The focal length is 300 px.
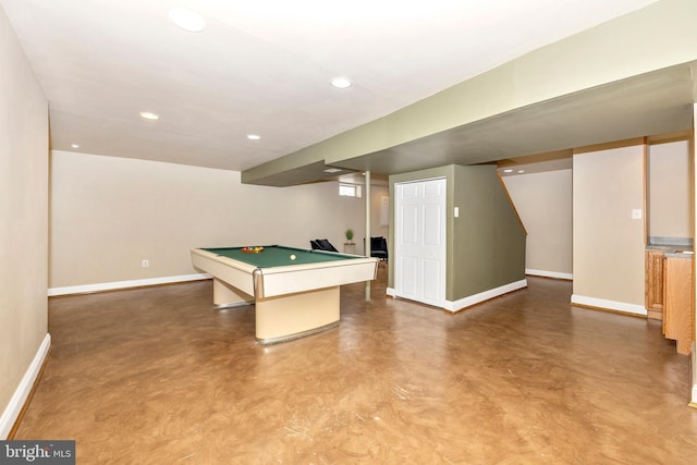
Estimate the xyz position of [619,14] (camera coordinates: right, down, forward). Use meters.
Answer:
(1.52, -1.22, 1.68)

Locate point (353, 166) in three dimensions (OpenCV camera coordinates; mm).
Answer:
(70, -948, 4281)

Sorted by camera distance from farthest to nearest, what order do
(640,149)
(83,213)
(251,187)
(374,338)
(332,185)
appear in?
1. (332,185)
2. (251,187)
3. (83,213)
4. (640,149)
5. (374,338)

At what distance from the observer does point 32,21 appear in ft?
5.78

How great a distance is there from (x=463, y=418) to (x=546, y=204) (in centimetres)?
664

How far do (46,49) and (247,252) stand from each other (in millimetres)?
2971

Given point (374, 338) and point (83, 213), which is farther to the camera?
point (83, 213)

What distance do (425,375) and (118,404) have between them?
7.40ft

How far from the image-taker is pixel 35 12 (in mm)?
1688

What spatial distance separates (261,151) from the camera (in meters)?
4.94

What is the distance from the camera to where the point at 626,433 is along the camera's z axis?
1765mm

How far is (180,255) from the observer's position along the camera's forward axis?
610 centimetres

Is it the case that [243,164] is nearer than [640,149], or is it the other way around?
[640,149]

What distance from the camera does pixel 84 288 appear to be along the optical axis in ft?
17.1

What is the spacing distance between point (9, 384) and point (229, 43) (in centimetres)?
251

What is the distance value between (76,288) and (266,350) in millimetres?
4427

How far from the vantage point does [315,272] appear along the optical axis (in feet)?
9.48

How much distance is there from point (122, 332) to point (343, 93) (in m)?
3.58

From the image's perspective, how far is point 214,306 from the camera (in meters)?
4.42

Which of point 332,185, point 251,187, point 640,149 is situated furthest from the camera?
point 332,185

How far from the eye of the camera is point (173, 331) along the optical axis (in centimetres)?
347

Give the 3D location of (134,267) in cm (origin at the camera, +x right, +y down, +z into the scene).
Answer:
(-404, 66, 566)

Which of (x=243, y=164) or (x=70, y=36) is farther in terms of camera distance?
(x=243, y=164)
